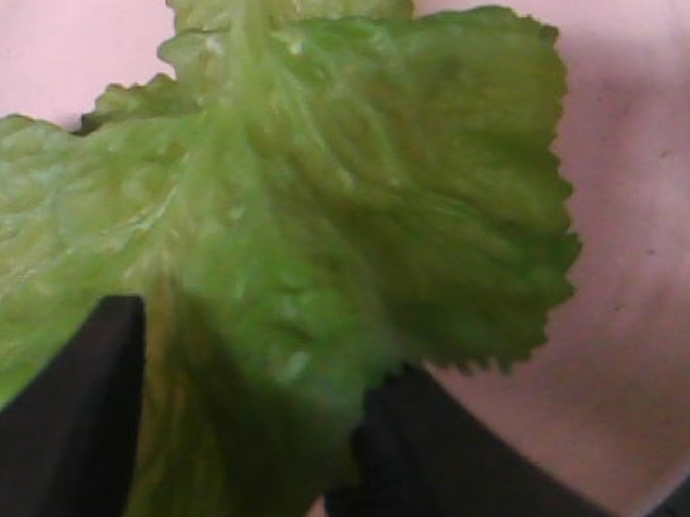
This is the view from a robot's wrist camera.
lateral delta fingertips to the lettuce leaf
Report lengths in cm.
1.3 centimeters right
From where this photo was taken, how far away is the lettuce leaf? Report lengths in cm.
approx. 11.6 centimeters
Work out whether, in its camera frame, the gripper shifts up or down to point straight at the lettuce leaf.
up
